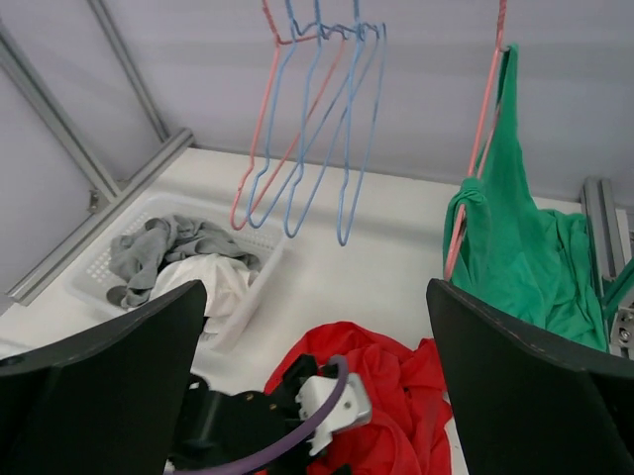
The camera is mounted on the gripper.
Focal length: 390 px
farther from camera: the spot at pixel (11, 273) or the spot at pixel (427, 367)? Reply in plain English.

The spot at pixel (11, 273) is deeper.

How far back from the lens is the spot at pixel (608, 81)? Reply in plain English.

It's 61.7 cm away.

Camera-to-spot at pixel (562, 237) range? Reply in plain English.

Maybe 67.8 cm.

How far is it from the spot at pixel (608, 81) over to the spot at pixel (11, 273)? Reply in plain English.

About 119.0 cm apart.

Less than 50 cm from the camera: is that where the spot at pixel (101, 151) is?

no

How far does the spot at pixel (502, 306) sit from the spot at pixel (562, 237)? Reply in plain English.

approx 20.4 cm

